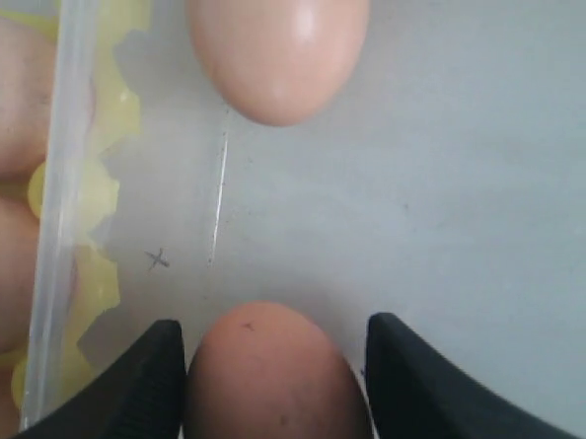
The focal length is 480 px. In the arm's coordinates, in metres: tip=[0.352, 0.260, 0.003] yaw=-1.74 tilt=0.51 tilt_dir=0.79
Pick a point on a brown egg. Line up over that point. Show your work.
Brown egg: pixel (277, 58)
Where the gripper would land: (274, 354)
Error right in the picture: about 0.006 m
Error up in the picture: about 0.067 m
Picture right, in the arm's axes = (cos(yaw), sin(yaw)) = (cos(-1.74), sin(-1.74)) = (-0.168, -0.986)
Picture up, in the arm's axes = (-sin(yaw), cos(yaw)) = (0.986, -0.168)
Move = error right * picture right + error up * picture up = 0.006 * (-0.168, -0.986) + 0.067 * (0.986, -0.168) = (0.065, -0.017) m
Goal = tip + move = (0.352, 0.260) + (0.065, -0.017) = (0.417, 0.243) m
Distance to move = sqrt(0.065^2 + (-0.017)^2) = 0.067 m
Lined up before moving (within 0.02 m)? 0.067 >= 0.02, so no
